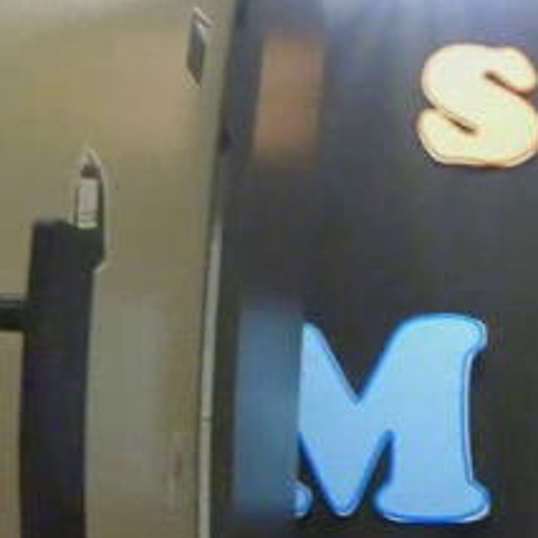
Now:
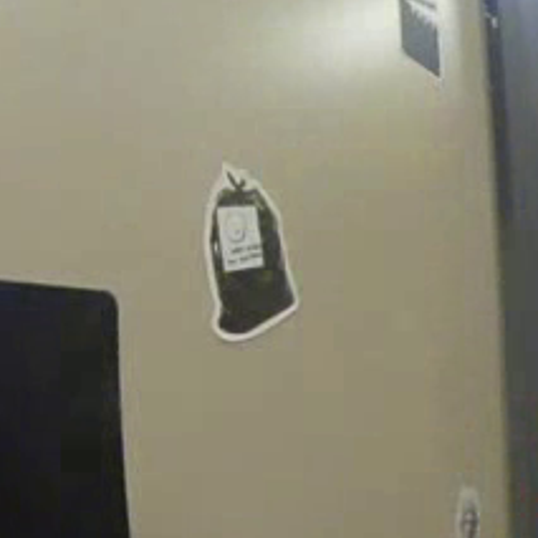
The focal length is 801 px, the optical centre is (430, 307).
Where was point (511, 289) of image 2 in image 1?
[219, 272]
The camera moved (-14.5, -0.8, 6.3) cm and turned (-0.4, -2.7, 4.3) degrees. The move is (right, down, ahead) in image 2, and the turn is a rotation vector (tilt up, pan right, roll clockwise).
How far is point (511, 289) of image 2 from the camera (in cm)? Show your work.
In image 1: (219, 272)
Lens distortion: too large to triangulate
Estimated depth ≈ 40.1 cm
